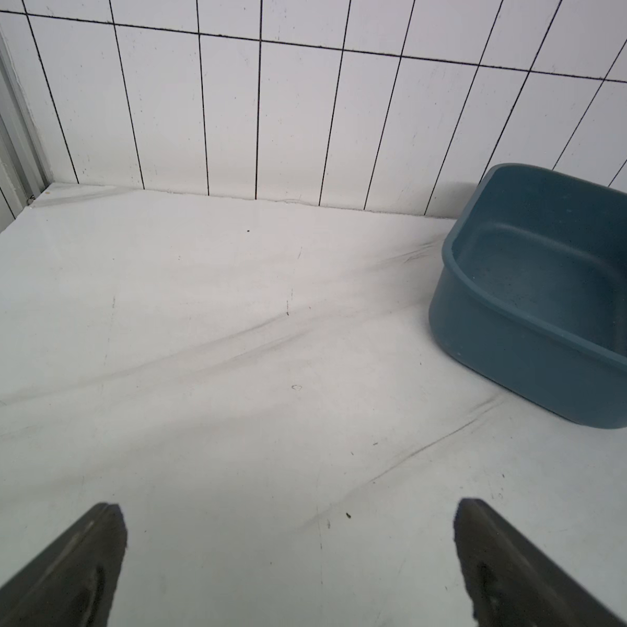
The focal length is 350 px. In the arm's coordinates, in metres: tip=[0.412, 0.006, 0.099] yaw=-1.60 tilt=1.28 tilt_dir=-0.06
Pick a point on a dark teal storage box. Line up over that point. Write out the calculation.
Dark teal storage box: at (573, 305)
Going straight down, the gripper lands at: (255, 587)
Offset right in the image ~ 0.271 m
Offset up in the image ~ 0.193 m
Image right, in the arm's axes = (cos(yaw), sin(yaw)) = (cos(-1.60), sin(-1.60)) = (-0.029, -1.000)
Image up, in the arm's axes = (-sin(yaw), cos(yaw)) = (1.000, -0.029)
Move = offset right * image right + offset up * image up = 0.271 * (-0.029, -1.000) + 0.193 * (1.000, -0.029) = (0.185, -0.277) m
New position = tip + move = (0.412, 0.006) + (0.185, -0.277) = (0.597, -0.271) m
Distance to move = sqrt(0.185**2 + (-0.277)**2) = 0.333 m
Lined up before moving (within 0.02 m)? 0.333 >= 0.02, so no
